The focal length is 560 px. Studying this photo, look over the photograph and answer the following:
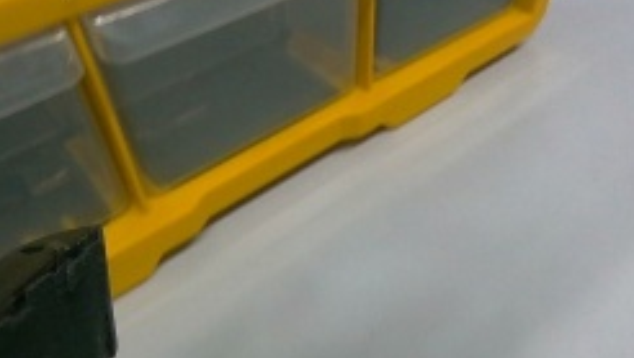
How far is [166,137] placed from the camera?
21.3cm

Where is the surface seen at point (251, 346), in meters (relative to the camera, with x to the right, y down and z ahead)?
(-0.025, 0.063, 0.206)

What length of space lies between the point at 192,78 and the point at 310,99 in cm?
6.7

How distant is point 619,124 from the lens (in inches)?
11.43

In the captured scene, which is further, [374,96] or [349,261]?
[374,96]

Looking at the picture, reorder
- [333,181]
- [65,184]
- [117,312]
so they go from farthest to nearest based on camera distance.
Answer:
1. [333,181]
2. [117,312]
3. [65,184]

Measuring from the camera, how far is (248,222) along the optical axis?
9.84 inches

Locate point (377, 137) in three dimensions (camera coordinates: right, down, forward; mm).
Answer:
(31, -21, 288)

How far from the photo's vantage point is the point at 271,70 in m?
0.233

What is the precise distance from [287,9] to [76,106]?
0.086 metres

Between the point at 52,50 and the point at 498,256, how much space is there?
0.180m

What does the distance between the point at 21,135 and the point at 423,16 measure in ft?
0.611

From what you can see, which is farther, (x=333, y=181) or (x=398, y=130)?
(x=398, y=130)

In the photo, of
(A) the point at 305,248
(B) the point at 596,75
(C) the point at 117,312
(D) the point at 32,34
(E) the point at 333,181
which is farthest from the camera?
(B) the point at 596,75

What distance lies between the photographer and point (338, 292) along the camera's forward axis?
222 millimetres

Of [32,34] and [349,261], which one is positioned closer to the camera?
[32,34]

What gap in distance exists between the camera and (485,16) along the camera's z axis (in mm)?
311

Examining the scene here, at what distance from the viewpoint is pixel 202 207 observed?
9.14 inches

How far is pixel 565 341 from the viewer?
0.202 meters

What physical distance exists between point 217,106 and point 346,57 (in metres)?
0.069

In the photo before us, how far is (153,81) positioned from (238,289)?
8.6 cm

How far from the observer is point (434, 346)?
0.203 m

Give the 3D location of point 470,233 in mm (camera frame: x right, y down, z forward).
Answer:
(67, 24, 242)
